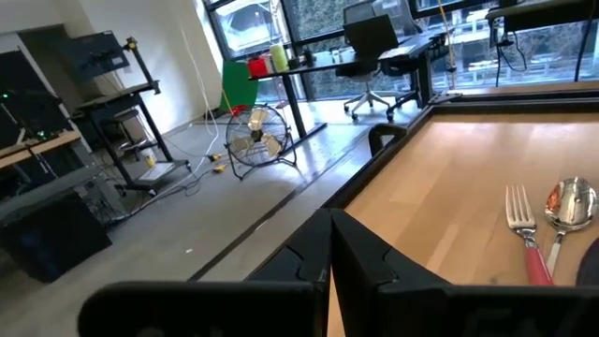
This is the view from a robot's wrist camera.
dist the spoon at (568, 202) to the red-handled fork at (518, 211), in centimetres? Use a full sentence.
In the real scene, the spoon at (568, 202) and the red-handled fork at (518, 211) are separated by 5 cm, point to point.
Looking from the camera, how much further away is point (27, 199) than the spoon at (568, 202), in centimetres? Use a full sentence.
Relative to the spoon at (568, 202), point (27, 199) is further back by 187 cm.
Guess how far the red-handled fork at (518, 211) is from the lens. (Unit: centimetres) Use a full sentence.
In this image, the depth of the red-handled fork at (518, 211) is roughly 37 cm.
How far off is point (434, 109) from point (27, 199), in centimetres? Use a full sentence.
The Euclidean distance from point (27, 199) to point (434, 109) measures 279 cm.
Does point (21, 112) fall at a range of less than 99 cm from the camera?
no
